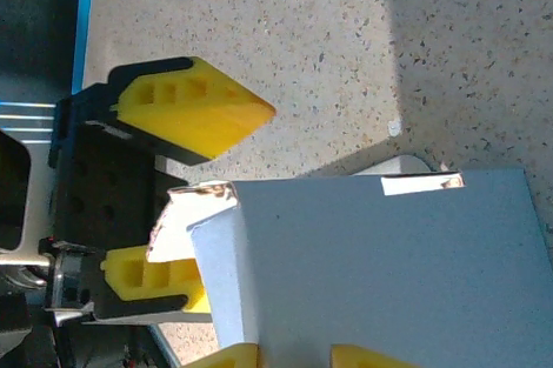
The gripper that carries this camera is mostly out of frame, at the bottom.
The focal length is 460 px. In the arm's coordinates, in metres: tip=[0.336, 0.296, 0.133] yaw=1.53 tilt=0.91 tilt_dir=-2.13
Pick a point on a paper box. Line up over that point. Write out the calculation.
Paper box: at (406, 274)
Going straight down, the gripper lands at: (296, 367)
Error right in the image ≈ 0.000 m
Error up in the image ≈ 0.013 m
Image right, in the arm's axes = (cos(yaw), sin(yaw)) = (cos(1.53), sin(1.53)) = (0.041, 0.999)
Image up, in the arm's axes = (-sin(yaw), cos(yaw)) = (-0.999, 0.041)
Move = error right * image right + error up * image up = 0.000 * (0.041, 0.999) + 0.013 * (-0.999, 0.041) = (-0.013, 0.001) m
Goal = tip + move = (0.336, 0.296) + (-0.013, 0.001) = (0.323, 0.297) m
Distance to move = sqrt((-0.013)^2 + 0.001^2) = 0.013 m
Lined up to begin with (within 0.02 m)? 0.013 < 0.02, so yes
